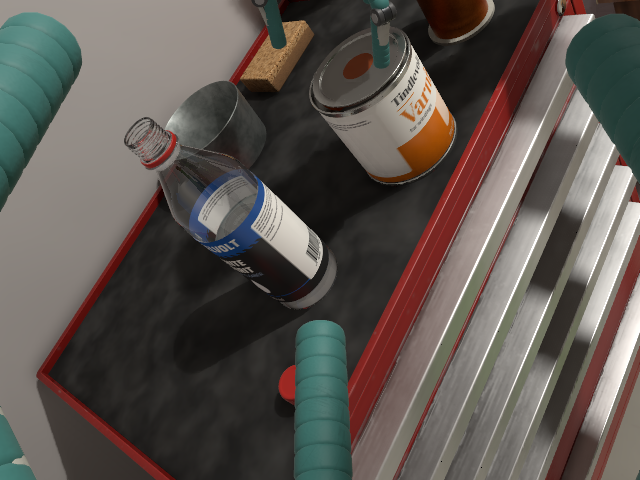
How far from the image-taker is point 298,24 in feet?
2.790

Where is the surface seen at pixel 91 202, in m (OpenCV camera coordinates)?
(-0.308, -0.050, 0.806)

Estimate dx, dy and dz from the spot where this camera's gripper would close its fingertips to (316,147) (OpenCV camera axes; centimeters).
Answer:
(-0.5, -9.8, 60.1)

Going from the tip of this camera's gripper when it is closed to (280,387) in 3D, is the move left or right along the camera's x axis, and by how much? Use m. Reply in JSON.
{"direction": "left", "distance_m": 0.036}

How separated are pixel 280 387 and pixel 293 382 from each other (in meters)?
0.014

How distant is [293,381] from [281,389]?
0.014 meters

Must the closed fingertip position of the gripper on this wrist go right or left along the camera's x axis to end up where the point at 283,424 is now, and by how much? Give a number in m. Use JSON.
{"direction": "left", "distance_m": 0.034}

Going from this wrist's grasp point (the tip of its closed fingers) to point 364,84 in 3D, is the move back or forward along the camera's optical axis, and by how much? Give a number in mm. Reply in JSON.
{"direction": "forward", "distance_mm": 415}

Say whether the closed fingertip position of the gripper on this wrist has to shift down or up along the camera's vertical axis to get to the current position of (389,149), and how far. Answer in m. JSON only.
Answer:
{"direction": "up", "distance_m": 0.072}

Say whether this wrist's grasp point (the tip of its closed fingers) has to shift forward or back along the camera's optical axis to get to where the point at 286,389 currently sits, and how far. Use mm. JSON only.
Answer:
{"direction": "forward", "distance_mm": 407}

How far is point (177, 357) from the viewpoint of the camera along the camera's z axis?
0.668 meters

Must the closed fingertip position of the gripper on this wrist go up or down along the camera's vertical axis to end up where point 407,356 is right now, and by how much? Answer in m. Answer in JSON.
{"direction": "down", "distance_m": 0.122}

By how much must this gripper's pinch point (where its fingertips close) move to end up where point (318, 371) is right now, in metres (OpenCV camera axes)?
(-0.001, 0.049, 0.024)

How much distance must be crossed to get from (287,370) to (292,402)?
2.9 centimetres

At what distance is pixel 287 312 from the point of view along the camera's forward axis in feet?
2.014

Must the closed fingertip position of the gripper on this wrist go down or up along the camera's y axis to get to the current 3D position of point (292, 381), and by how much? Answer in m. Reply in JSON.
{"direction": "down", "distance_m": 0.142}

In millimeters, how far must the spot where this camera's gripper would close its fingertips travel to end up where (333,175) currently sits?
560

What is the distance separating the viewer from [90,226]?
2.661ft

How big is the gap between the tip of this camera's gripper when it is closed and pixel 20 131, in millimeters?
62

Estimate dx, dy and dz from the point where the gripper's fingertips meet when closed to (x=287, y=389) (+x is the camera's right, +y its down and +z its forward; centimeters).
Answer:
(-3.0, 14.9, 40.6)
